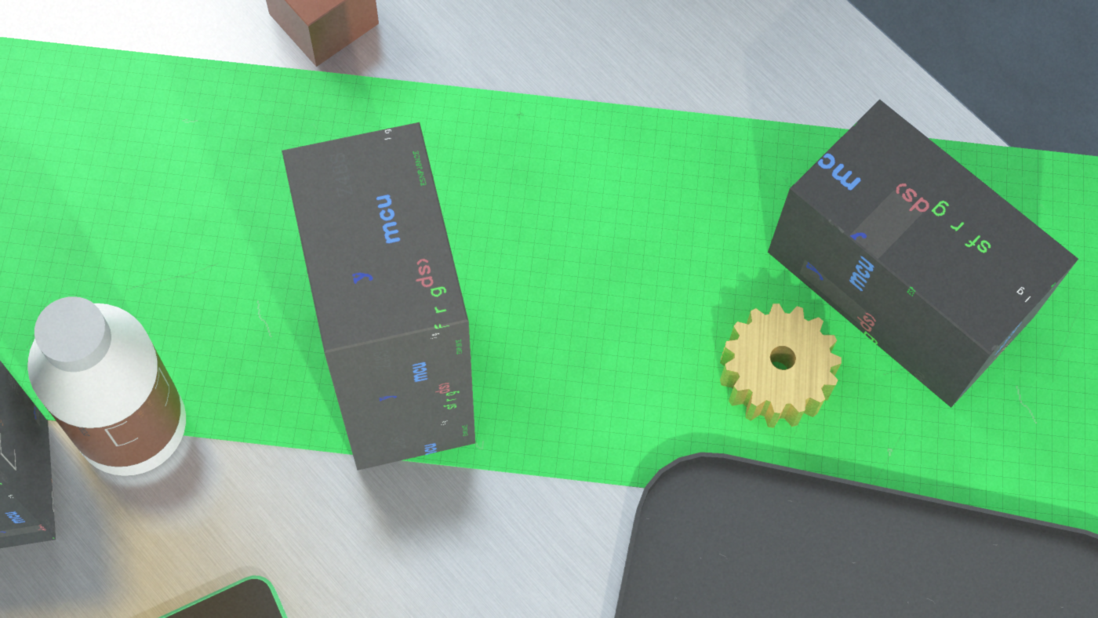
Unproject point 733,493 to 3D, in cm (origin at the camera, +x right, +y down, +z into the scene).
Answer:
(9.1, 9.1, 85.1)

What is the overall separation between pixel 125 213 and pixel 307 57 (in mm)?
131

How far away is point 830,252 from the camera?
33.43 inches

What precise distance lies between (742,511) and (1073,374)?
0.616 feet

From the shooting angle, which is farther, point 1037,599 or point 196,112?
point 196,112

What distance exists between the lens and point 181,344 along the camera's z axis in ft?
2.878

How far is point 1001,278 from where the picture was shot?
2.677 ft

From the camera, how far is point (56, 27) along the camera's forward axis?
945 millimetres

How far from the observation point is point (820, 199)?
0.829 m

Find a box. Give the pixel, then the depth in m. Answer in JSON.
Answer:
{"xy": [917, 252], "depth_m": 0.820}

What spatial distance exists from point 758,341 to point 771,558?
10.7 cm

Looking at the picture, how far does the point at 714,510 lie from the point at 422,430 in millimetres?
149

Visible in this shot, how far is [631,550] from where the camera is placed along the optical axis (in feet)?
2.720

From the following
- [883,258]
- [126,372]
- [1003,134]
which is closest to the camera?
[126,372]

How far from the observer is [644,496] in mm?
839

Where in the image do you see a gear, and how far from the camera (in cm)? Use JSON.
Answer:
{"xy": [788, 350], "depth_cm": 86.2}

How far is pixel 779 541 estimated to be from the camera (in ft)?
2.766

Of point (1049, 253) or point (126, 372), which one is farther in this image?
point (1049, 253)

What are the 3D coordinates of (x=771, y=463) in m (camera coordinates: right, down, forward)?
(0.109, 0.076, 0.847)
